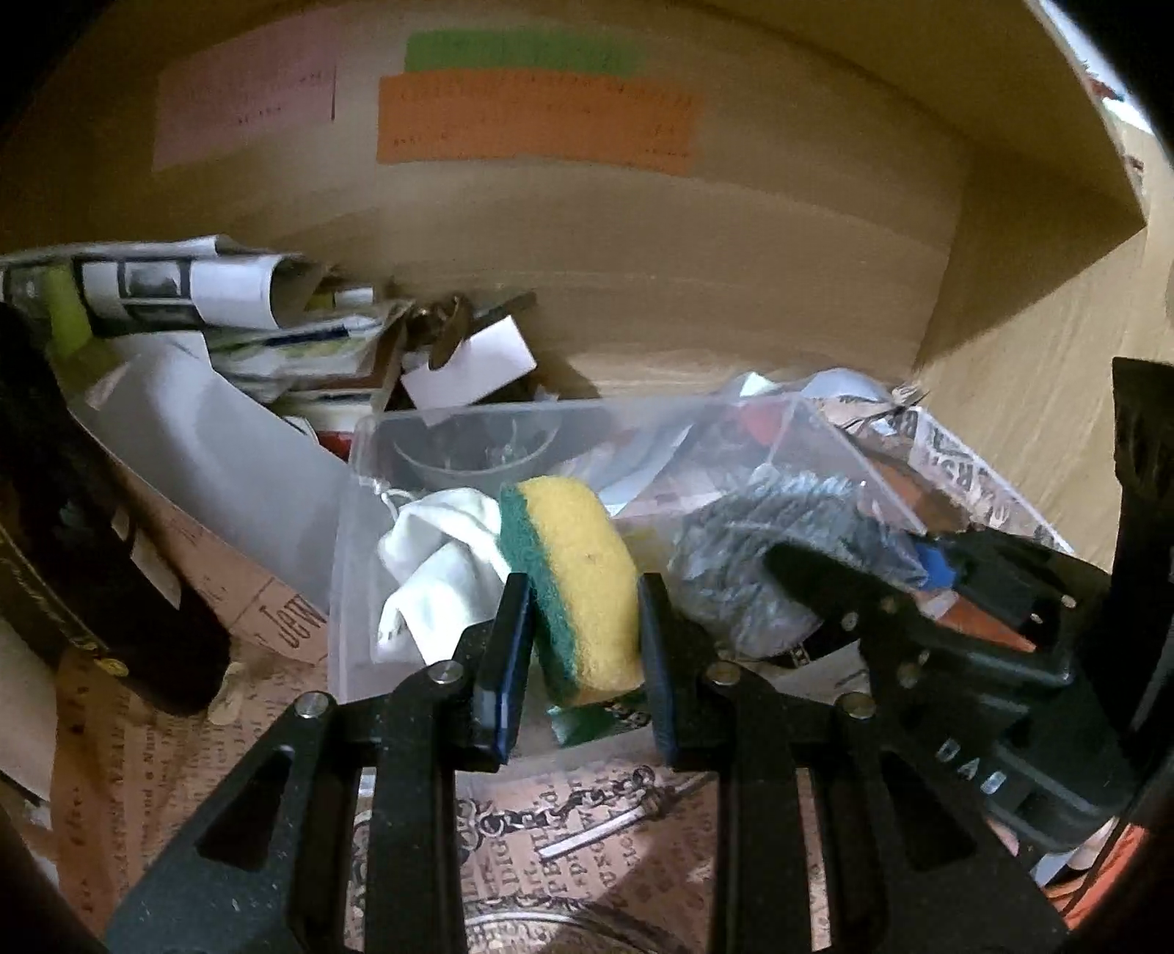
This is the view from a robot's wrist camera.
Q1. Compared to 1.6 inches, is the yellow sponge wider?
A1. No.

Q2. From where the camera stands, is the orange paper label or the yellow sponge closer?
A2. yellow sponge

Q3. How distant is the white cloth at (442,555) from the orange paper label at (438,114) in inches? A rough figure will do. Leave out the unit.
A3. 10

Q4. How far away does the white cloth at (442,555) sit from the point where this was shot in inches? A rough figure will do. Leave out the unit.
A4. 5

